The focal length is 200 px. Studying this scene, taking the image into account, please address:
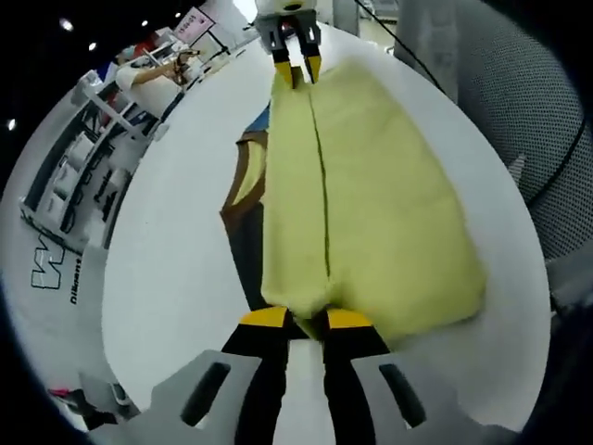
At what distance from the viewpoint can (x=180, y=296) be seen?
7.90 inches

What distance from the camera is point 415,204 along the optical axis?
0.403 ft

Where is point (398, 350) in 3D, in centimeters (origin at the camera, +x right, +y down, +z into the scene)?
(6.2, 8.1, 9.3)

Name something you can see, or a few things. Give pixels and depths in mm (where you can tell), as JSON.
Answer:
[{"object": "person", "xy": [153, 69]}, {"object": "yellow garment", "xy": [371, 195], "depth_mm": 143}]

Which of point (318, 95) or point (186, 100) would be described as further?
point (186, 100)

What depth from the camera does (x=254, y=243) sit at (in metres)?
0.175

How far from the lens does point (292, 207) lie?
170 mm

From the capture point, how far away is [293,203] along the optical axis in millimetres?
171

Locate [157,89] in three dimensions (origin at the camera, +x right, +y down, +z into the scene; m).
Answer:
(-1.075, -1.000, 0.919)

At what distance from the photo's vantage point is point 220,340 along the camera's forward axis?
15.2cm

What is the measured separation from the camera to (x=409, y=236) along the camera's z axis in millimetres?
116

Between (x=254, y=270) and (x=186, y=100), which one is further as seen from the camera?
(x=186, y=100)

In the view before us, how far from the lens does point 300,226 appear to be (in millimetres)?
158

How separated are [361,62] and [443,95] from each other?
0.164m

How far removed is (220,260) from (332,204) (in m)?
0.127

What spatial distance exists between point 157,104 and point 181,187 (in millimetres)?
1389

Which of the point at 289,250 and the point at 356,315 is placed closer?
the point at 356,315

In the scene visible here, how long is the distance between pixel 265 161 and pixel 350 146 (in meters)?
0.098
